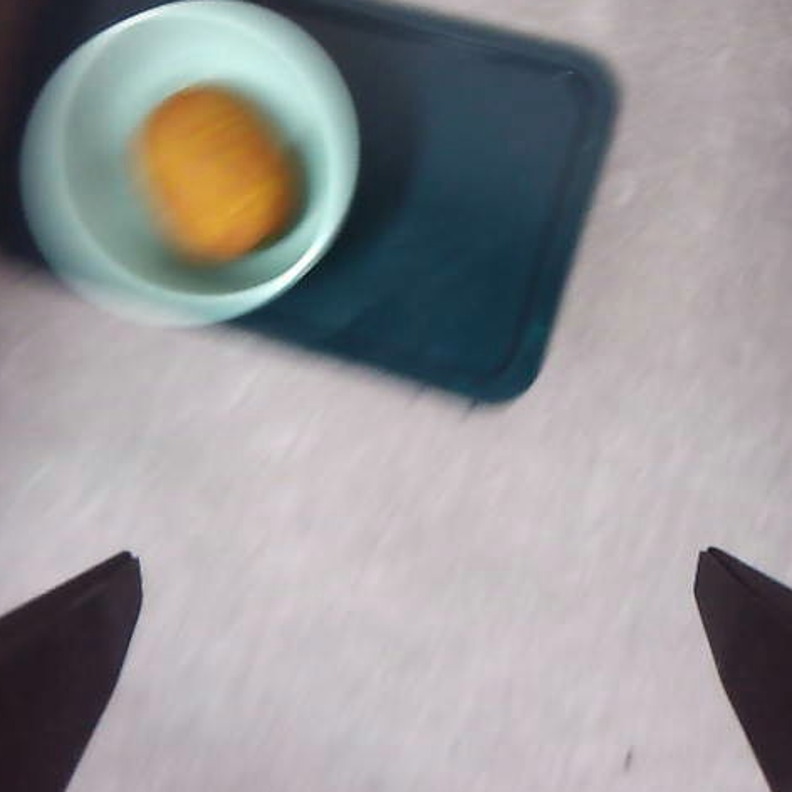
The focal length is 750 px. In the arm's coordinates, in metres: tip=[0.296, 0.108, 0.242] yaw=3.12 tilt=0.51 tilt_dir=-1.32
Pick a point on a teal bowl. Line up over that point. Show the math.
Teal bowl: at (71, 180)
Where the gripper would land: (488, 518)
Gap right in the picture: about -0.163 m
Gap up in the picture: about 0.135 m
Picture right, in the arm's axes = (cos(yaw), sin(yaw)) = (cos(3.12), sin(3.12)) = (-1.000, 0.022)
Picture up, in the arm's axes = (-sin(yaw), cos(yaw)) = (-0.022, -1.000)
Move = gap right * picture right + gap up * picture up = -0.163 * (-1.000, 0.022) + 0.135 * (-0.022, -1.000) = (0.160, -0.139) m
Goal = tip + move = (0.296, 0.108) + (0.160, -0.139) = (0.456, -0.031) m
Length of the move = sqrt(0.160^2 + (-0.139)^2) = 0.212 m
Already lined up (within 0.02 m)? 0.212 >= 0.02, so no
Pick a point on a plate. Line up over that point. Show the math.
Plate: at (489, 247)
Where the gripper would land: (488, 518)
Gap right in the picture: about 0.001 m
Gap up in the picture: about 0.120 m
Picture right, in the arm's axes = (cos(yaw), sin(yaw)) = (cos(3.12), sin(3.12)) = (-1.000, 0.022)
Picture up, in the arm's axes = (-sin(yaw), cos(yaw)) = (-0.022, -1.000)
Move = gap right * picture right + gap up * picture up = 0.001 * (-1.000, 0.022) + 0.120 * (-0.022, -1.000) = (-0.004, -0.120) m
Goal = tip + move = (0.296, 0.108) + (-0.004, -0.120) = (0.292, -0.012) m
Length of the move = sqrt((-0.004)^2 + (-0.120)^2) = 0.120 m
Already lined up (within 0.02 m)? 0.120 >= 0.02, so no
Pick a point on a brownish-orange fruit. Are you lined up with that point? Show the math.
Brownish-orange fruit: at (212, 171)
Where the gripper would land: (488, 518)
Gap right in the picture: about -0.108 m
Gap up in the picture: about 0.139 m
Picture right, in the arm's axes = (cos(yaw), sin(yaw)) = (cos(3.12), sin(3.12)) = (-1.000, 0.022)
Picture up, in the arm's axes = (-sin(yaw), cos(yaw)) = (-0.022, -1.000)
Move = gap right * picture right + gap up * picture up = -0.108 * (-1.000, 0.022) + 0.139 * (-0.022, -1.000) = (0.105, -0.141) m
Goal = tip + move = (0.296, 0.108) + (0.105, -0.141) = (0.401, -0.033) m
Length of the move = sqrt(0.105^2 + (-0.141)^2) = 0.176 m
Lined up (within 0.02 m)? 0.176 >= 0.02, so no
